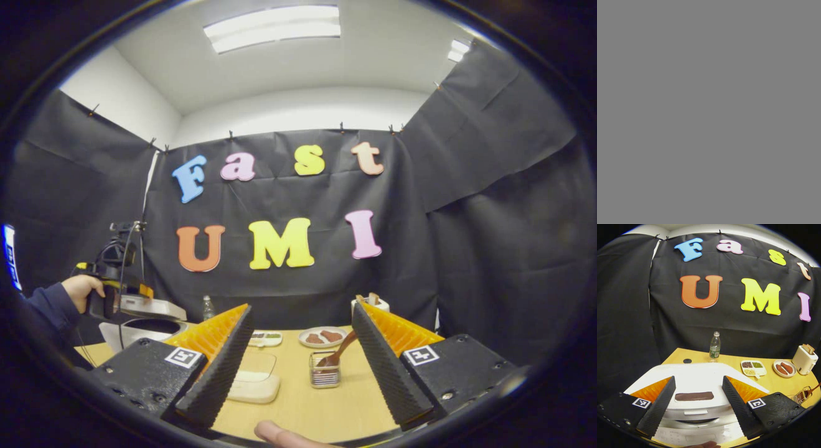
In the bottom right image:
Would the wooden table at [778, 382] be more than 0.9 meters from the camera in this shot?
No.
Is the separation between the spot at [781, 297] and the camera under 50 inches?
Yes.
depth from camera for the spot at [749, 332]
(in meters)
0.681 meters.
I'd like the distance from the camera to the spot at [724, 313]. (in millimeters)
659 millimeters.
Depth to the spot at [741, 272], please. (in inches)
21.4 inches.
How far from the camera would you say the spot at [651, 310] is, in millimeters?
663 millimeters.
